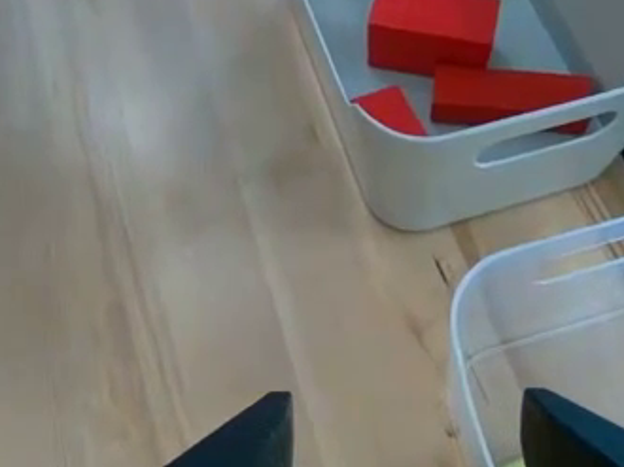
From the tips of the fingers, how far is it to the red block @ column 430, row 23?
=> 240 mm.
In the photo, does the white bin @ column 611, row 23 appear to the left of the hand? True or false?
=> False.
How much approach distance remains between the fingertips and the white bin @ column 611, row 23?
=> Roughly 210 mm ahead of the tips.
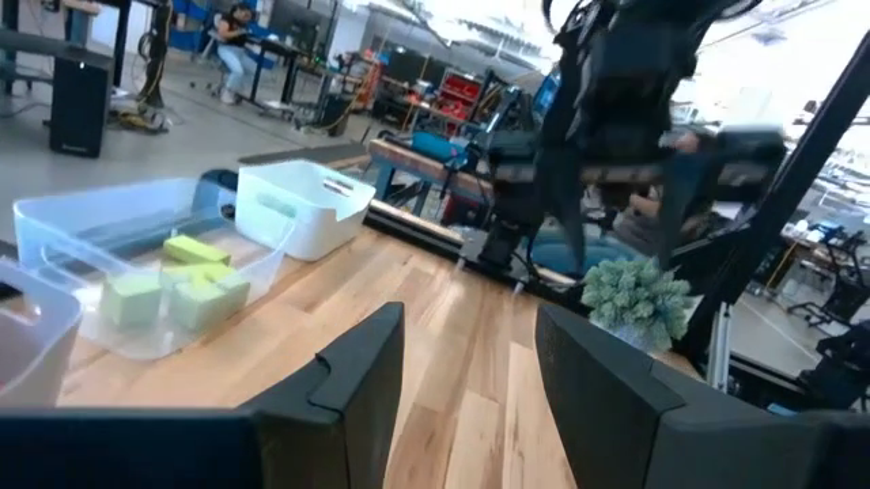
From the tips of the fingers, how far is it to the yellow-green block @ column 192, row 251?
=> 436 mm.
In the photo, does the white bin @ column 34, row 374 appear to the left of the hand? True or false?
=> True.
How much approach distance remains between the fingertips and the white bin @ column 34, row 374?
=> Roughly 86 mm ahead of the tips.
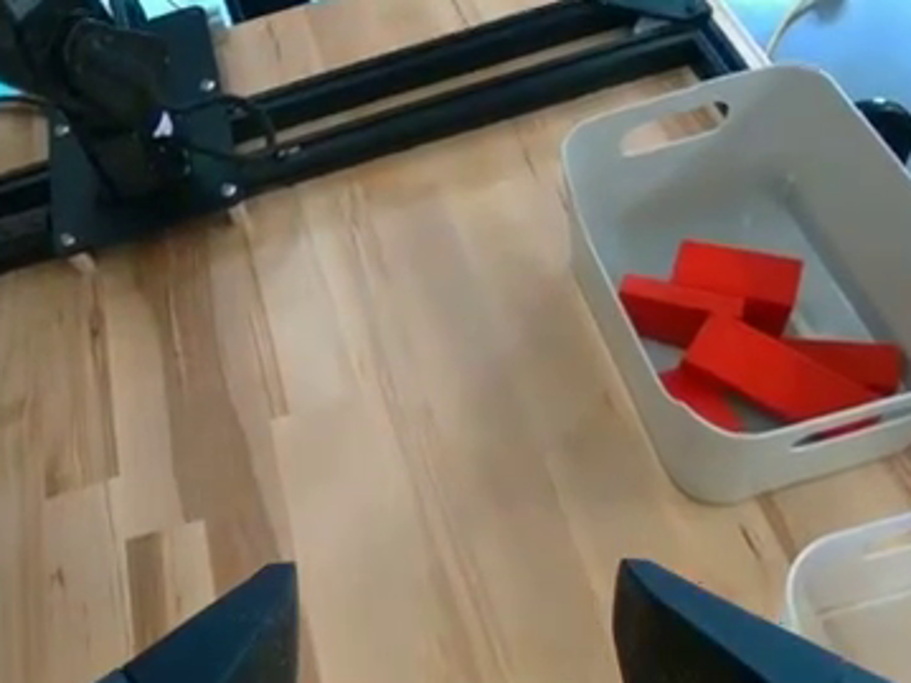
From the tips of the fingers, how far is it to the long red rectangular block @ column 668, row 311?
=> 346 mm.
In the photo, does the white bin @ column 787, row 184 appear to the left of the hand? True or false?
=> False.
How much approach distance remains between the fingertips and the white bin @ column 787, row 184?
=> Roughly 381 mm ahead of the tips.
